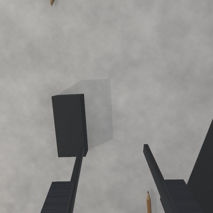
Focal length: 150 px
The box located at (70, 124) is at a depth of 29.0 centimeters.
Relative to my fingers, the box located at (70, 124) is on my left.
